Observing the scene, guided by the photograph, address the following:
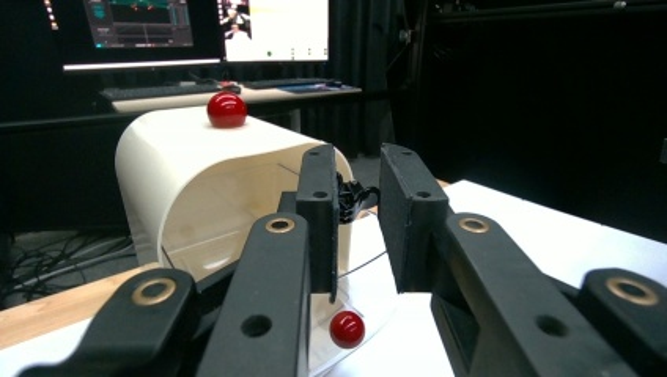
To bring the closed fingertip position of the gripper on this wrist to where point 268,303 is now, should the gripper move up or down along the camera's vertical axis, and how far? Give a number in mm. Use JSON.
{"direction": "down", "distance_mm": 17}

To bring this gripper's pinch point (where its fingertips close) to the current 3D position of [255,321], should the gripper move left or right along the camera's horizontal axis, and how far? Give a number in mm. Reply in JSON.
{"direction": "left", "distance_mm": 22}

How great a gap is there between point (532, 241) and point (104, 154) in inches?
73.29

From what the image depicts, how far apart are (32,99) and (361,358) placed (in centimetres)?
183.2

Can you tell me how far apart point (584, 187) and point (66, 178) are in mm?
2165

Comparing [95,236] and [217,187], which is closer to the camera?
[217,187]

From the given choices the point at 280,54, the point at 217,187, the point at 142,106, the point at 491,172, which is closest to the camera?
the point at 217,187

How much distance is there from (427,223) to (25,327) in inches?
18.45

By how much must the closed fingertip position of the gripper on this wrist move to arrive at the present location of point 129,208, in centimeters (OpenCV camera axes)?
(-15.5, 1.2, 13.0)

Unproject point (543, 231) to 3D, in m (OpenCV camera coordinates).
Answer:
(0.323, 0.066, 0.522)

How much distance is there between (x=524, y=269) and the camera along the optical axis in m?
0.062

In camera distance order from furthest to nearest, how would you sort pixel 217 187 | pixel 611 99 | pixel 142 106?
pixel 142 106, pixel 611 99, pixel 217 187

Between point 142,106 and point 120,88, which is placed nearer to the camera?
point 142,106

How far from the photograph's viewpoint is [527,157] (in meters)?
1.207

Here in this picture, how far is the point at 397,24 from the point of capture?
8.566 feet

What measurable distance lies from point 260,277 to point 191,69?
170.5 cm

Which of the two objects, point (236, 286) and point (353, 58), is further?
point (353, 58)

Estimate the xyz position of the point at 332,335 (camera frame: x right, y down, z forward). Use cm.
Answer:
(0.0, 7.0, 16.2)

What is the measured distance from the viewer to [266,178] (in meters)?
0.333

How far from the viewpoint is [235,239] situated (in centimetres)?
34.0

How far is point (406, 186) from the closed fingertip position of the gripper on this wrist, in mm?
24

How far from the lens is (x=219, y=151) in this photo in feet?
0.596

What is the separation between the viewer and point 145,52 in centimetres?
138.3

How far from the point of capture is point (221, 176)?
33.6 cm

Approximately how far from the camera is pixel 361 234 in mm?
515

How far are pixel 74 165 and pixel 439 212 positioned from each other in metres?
2.019

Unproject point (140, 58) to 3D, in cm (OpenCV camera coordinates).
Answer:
(-78.2, -52.9, 137.9)
